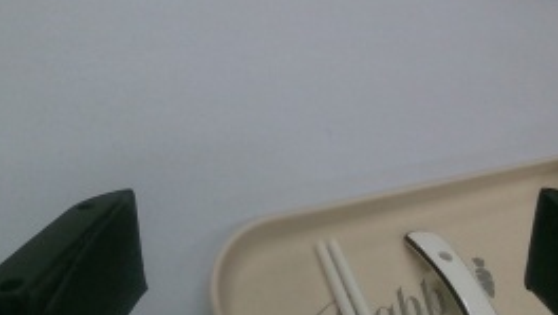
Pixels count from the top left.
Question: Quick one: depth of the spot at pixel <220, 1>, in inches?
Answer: about 12.4 inches

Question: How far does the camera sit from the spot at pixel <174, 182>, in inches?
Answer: about 7.6 inches

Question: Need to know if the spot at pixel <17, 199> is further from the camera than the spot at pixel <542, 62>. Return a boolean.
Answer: false

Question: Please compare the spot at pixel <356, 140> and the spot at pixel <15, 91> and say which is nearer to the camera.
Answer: the spot at pixel <15, 91>

